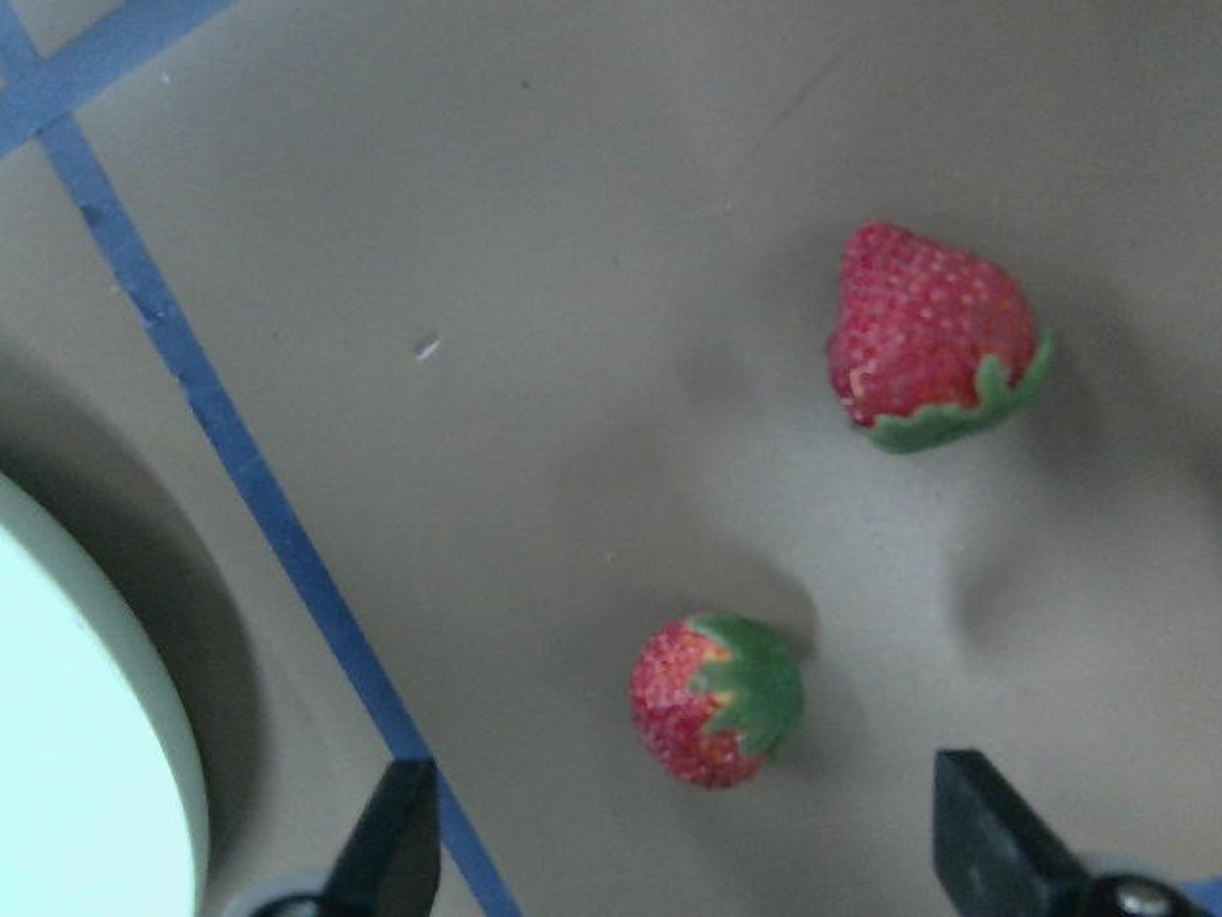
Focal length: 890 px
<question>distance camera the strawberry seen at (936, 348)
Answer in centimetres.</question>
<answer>About 12.5 centimetres.</answer>
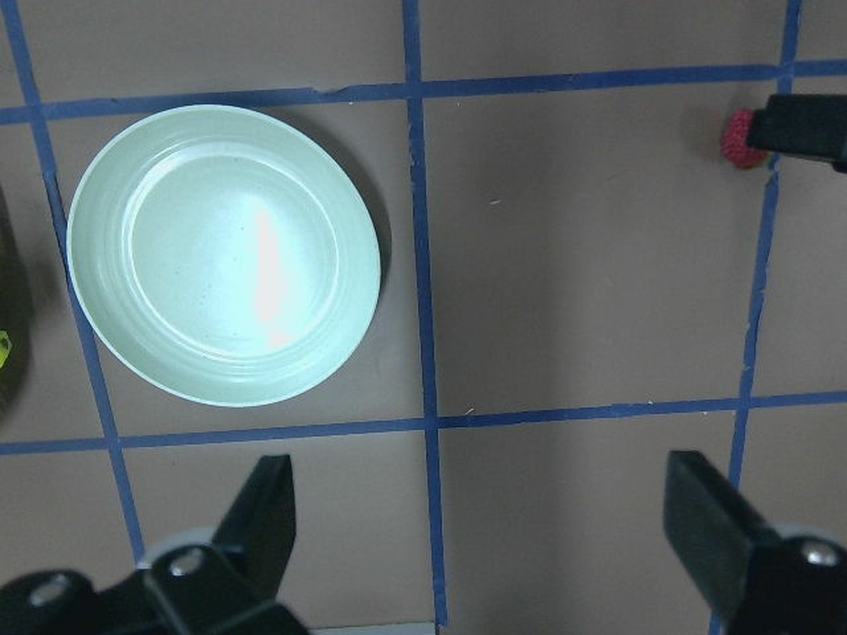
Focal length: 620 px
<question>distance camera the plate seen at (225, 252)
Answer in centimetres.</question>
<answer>About 41.7 centimetres.</answer>
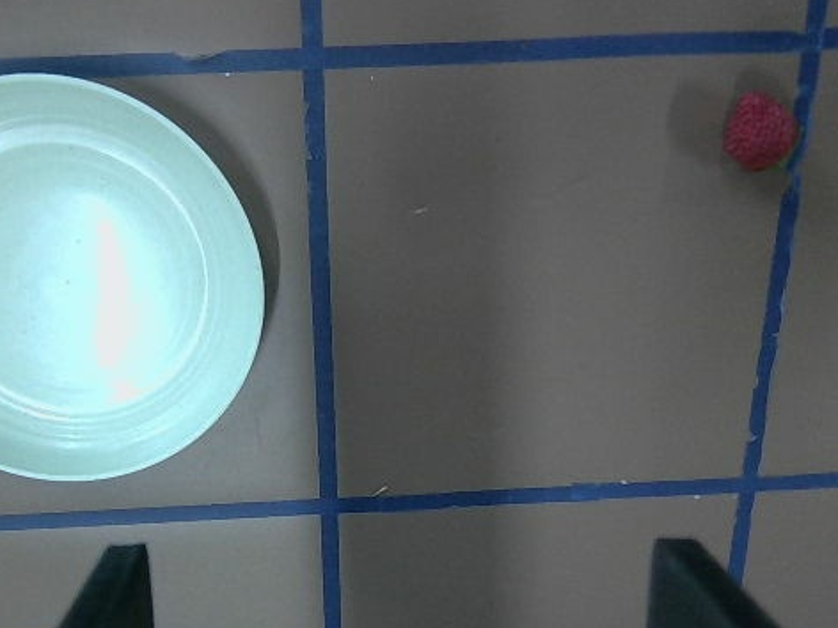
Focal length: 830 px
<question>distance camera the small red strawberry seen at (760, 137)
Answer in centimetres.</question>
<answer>About 38.5 centimetres.</answer>
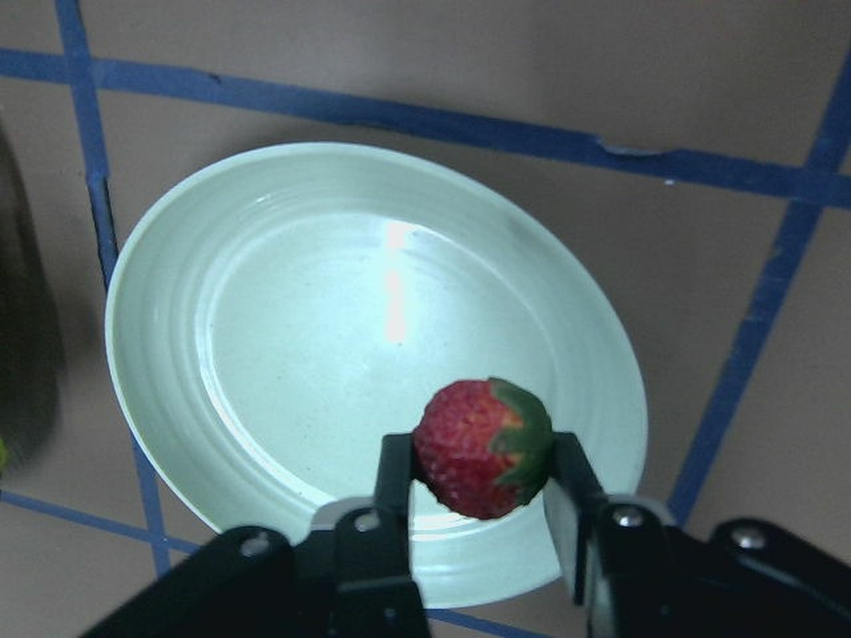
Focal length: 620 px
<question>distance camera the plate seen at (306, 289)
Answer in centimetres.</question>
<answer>About 22.8 centimetres.</answer>
